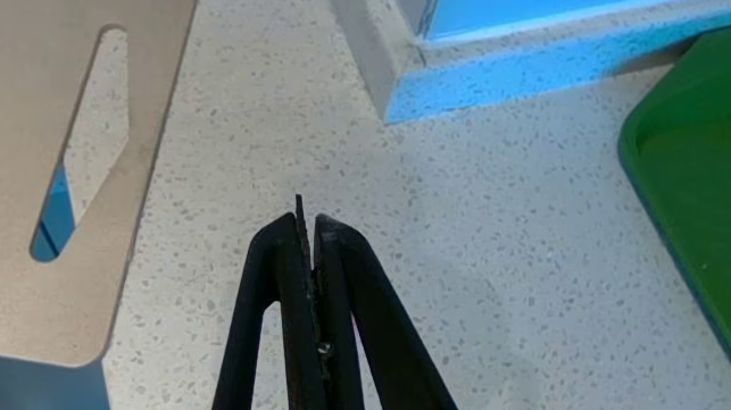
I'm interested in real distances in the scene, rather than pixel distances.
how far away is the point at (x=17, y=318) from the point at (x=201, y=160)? Around 12 centimetres
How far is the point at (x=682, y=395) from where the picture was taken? Around 36 centimetres
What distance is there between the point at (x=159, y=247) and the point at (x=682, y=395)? Around 25 centimetres
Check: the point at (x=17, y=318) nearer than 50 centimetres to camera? Yes
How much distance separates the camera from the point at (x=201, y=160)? Around 38 centimetres
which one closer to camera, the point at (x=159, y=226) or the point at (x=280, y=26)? The point at (x=159, y=226)
